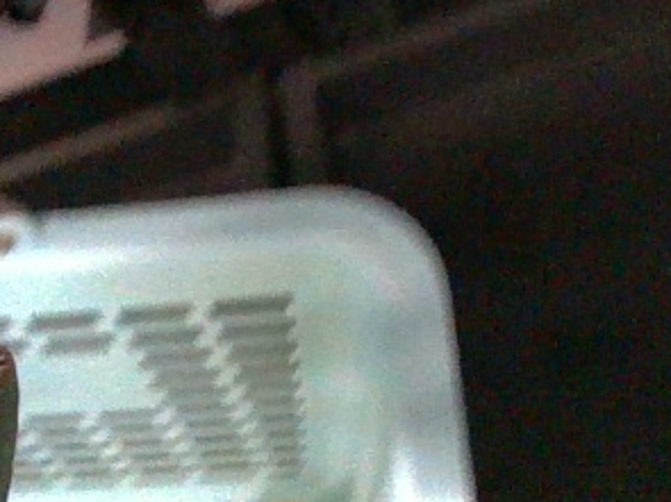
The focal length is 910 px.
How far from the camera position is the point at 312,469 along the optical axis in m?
0.379

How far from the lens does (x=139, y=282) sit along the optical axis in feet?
0.908

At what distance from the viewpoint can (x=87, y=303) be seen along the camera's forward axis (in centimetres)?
28.3

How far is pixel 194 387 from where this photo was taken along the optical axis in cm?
32.6

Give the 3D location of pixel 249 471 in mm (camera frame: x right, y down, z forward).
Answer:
(-36, 91, 385)

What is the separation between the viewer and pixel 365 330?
0.267 m

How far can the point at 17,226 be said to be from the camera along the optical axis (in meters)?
0.273

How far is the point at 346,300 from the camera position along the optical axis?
273 millimetres

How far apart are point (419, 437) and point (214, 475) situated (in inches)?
7.01

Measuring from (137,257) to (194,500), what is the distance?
6.56 inches

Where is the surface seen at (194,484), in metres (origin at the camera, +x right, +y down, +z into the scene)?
(-0.060, 0.099, 0.393)

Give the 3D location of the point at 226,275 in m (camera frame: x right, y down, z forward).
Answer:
(-0.033, 0.007, 0.275)

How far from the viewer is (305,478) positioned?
38.4cm

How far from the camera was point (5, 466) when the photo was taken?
84 mm
